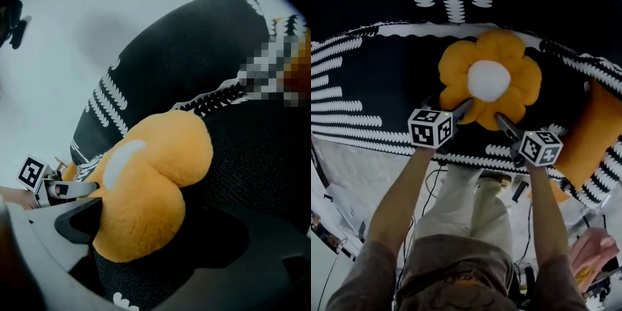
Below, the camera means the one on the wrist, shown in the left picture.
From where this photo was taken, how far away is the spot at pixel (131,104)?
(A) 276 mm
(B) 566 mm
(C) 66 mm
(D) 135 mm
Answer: A
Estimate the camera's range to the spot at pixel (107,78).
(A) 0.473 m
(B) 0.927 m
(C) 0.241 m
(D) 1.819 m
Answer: C
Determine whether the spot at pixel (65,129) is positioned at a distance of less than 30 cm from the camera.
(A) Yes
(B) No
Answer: B
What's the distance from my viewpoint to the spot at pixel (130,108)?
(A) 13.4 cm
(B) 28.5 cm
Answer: B
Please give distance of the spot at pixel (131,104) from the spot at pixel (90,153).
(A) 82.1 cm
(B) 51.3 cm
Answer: B
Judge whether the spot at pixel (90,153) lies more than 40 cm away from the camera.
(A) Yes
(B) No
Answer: A
